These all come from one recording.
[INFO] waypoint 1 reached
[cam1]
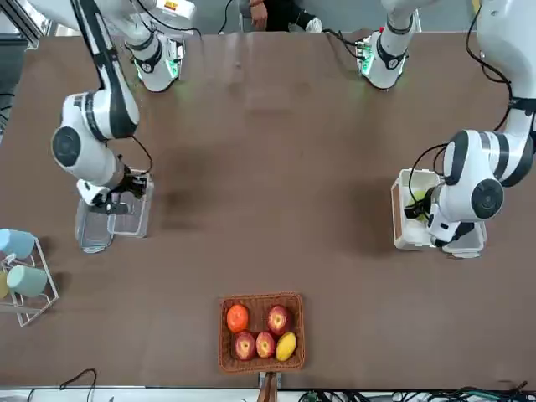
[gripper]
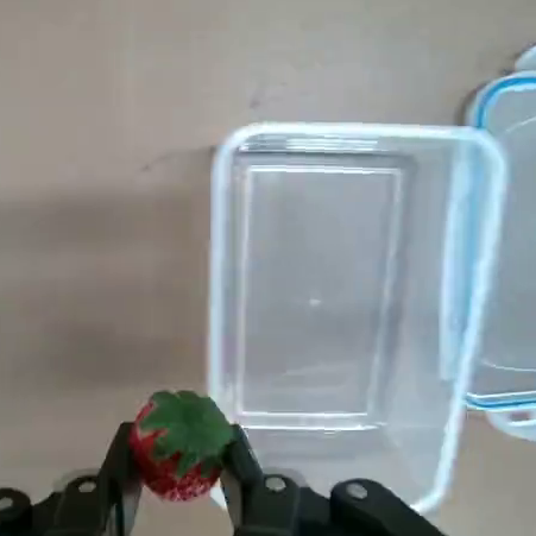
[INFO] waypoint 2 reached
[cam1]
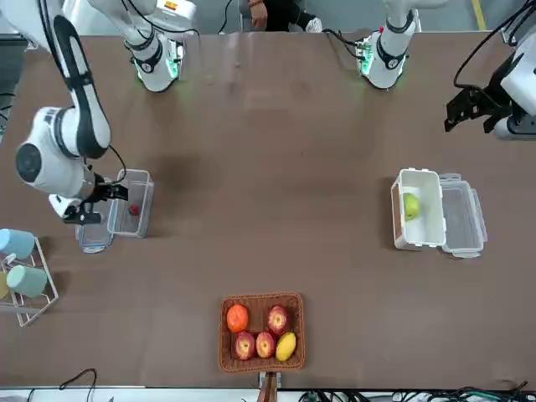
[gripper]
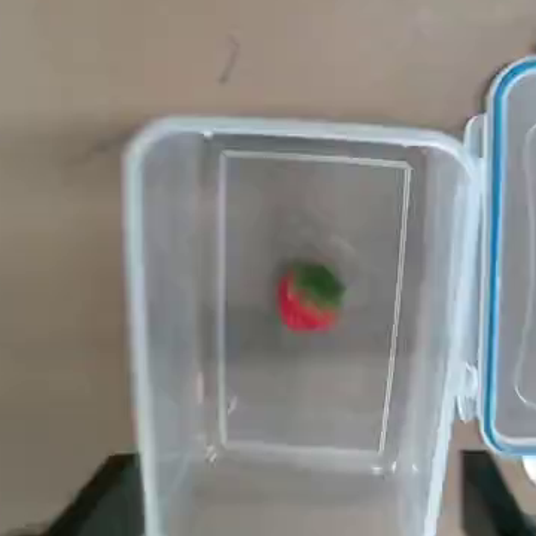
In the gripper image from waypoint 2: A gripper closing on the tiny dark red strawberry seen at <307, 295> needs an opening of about 0.033 m.
